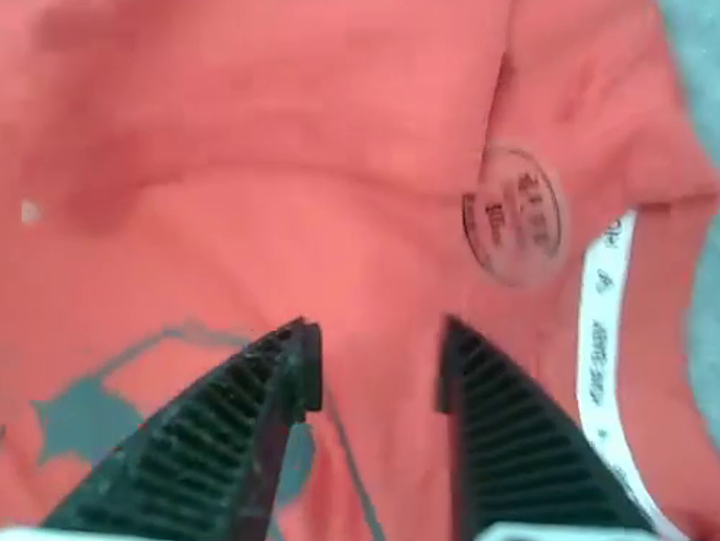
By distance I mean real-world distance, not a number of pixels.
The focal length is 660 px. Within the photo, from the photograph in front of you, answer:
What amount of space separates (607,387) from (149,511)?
0.421ft

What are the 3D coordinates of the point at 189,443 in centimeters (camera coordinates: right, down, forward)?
(-2.5, 2.5, 9.8)

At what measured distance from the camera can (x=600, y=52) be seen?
13.7cm

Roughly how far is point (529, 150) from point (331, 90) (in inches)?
1.77

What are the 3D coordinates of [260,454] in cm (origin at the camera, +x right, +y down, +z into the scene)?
(-1.5, 2.8, 10.1)

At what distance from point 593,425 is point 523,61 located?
3.90 inches

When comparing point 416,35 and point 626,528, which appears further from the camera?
point 416,35

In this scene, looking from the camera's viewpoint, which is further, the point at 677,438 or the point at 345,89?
the point at 677,438

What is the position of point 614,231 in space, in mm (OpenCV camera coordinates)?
(60, -9, 155)

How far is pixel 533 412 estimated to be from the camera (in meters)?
0.105

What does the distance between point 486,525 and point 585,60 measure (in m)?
0.098

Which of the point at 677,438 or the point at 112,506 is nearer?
the point at 112,506

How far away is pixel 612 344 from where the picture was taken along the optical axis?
0.557 ft

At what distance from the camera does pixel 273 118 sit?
144mm

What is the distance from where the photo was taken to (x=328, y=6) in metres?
0.133

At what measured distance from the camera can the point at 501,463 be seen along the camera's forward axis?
9.4cm

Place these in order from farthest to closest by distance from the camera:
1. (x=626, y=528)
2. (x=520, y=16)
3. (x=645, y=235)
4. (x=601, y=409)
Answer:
(x=601, y=409) > (x=645, y=235) > (x=520, y=16) > (x=626, y=528)

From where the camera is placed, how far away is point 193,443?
98 millimetres

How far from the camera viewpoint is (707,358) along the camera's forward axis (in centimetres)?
17.1

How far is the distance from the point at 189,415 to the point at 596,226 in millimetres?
99

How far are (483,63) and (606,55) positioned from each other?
26mm

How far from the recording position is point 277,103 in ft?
0.468

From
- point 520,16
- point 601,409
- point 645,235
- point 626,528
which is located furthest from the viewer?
point 601,409
